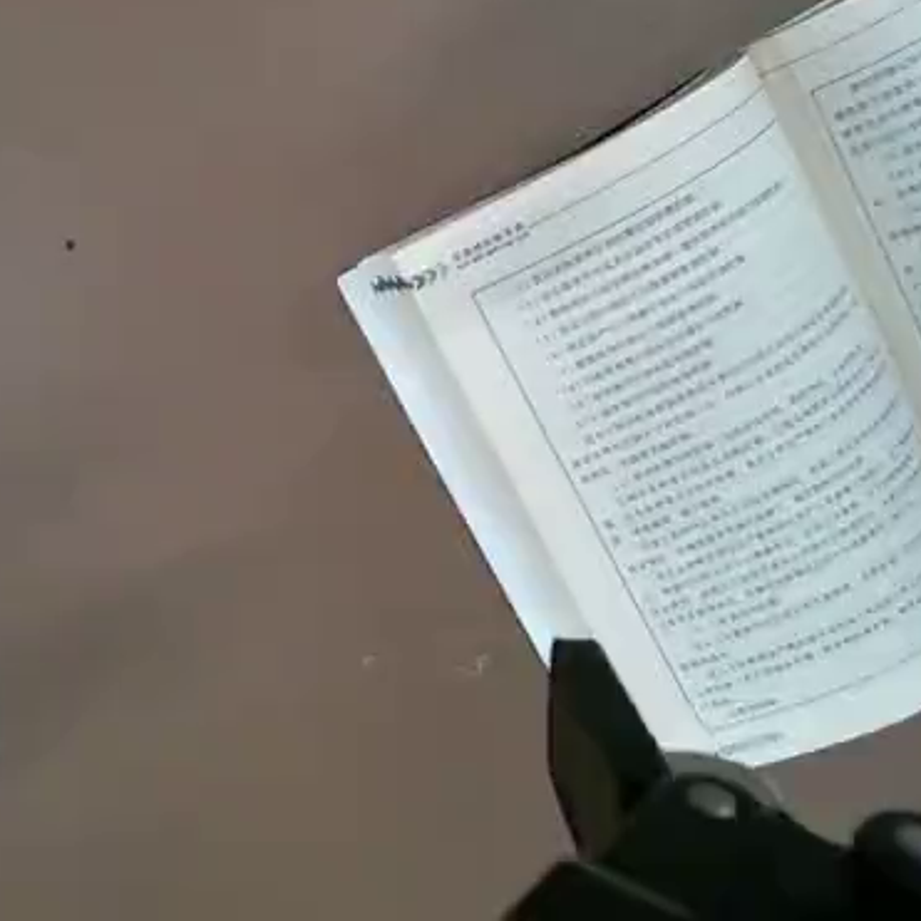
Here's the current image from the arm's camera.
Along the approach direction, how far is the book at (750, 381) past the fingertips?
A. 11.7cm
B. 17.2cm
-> B
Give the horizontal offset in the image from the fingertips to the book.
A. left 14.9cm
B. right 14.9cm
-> B
